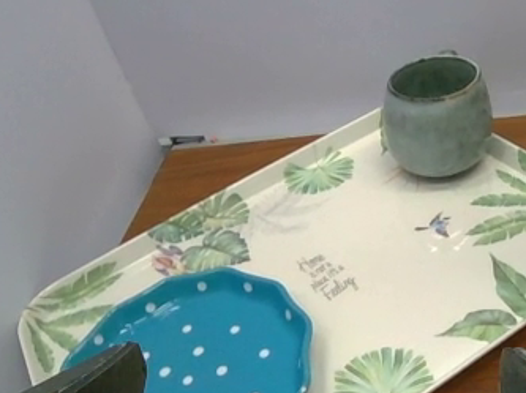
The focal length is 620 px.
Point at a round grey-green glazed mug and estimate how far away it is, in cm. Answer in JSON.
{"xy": [435, 109], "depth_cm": 50.1}
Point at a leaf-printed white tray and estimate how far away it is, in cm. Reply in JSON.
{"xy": [414, 273], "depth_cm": 48.4}
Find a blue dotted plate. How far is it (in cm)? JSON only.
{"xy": [221, 336], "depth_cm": 46.0}
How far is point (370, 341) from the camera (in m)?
0.45
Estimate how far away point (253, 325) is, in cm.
46.1
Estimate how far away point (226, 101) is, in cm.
69.2
